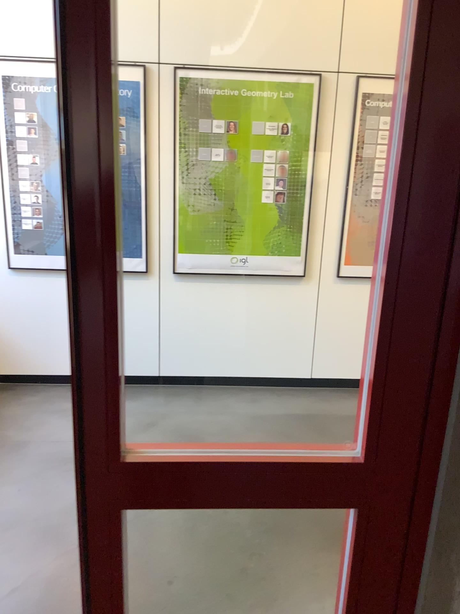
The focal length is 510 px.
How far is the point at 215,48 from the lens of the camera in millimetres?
3145

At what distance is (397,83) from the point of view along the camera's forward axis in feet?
2.41

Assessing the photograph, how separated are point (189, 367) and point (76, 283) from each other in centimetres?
294

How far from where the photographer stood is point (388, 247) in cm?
78

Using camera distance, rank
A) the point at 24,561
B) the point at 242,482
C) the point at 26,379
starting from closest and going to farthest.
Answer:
1. the point at 242,482
2. the point at 24,561
3. the point at 26,379

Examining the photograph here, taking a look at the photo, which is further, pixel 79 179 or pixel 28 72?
pixel 28 72

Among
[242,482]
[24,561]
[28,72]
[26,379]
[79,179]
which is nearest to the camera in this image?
[79,179]

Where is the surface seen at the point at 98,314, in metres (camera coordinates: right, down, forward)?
(-0.20, 0.02, 0.77)

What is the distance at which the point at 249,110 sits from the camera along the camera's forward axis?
324cm

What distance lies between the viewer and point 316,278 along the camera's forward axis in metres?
3.56

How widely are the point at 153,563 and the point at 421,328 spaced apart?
5.62 ft

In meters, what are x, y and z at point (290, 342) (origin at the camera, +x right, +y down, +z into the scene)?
(0.44, 0.31, 3.69)

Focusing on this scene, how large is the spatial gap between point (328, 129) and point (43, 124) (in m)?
1.80

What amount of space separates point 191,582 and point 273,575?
32 cm

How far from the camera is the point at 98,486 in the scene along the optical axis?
847 millimetres

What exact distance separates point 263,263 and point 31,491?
6.42 ft

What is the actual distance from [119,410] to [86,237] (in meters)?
0.98

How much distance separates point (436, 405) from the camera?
2.77ft

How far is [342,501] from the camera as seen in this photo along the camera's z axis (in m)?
0.87

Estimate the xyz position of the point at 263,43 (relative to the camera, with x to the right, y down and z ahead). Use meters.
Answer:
(0.21, -1.59, 3.16)

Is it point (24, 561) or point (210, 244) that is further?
point (210, 244)

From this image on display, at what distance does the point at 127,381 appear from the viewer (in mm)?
3543
